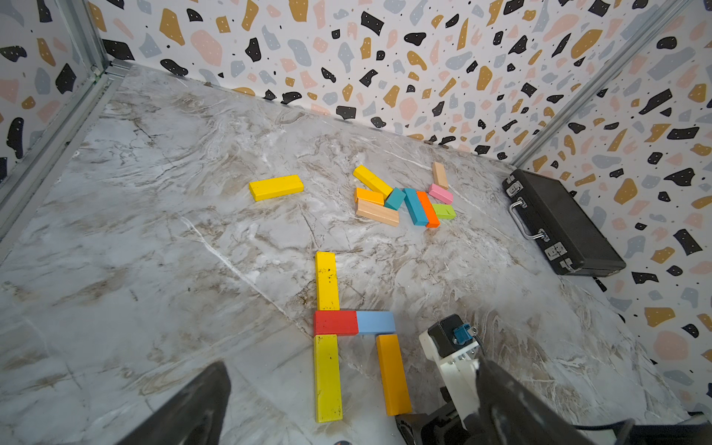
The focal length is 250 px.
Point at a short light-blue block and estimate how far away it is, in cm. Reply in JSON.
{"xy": [376, 322], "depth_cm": 36.3}
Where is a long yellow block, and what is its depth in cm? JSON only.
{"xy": [396, 394], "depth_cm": 31.8}
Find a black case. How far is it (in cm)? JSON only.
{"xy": [579, 252], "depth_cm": 57.3}
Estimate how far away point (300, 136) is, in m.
0.559
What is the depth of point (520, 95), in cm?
73.0
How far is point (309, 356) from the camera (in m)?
0.321
